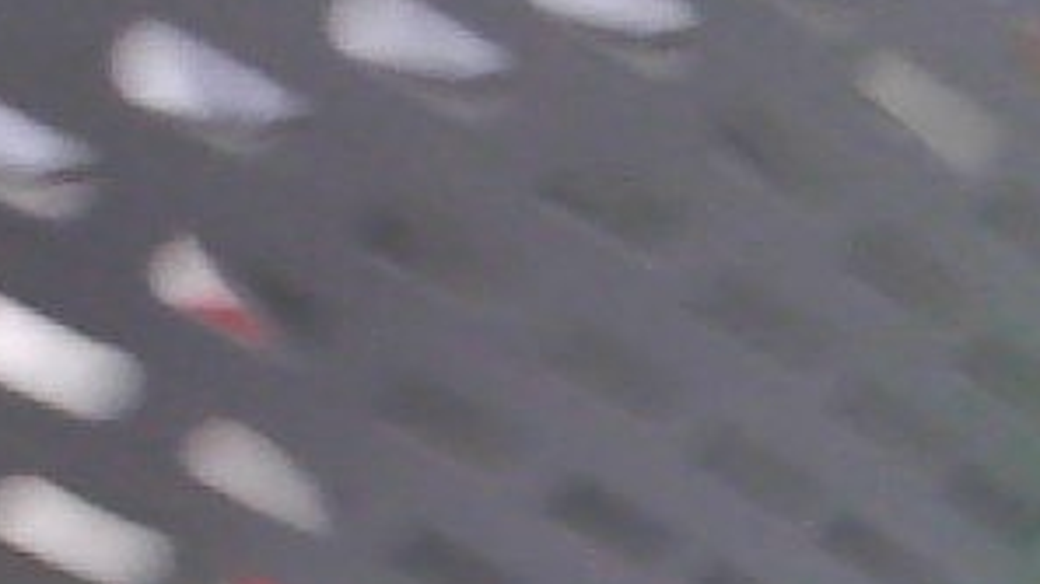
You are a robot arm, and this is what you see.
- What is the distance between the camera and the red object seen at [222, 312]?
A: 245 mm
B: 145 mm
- B
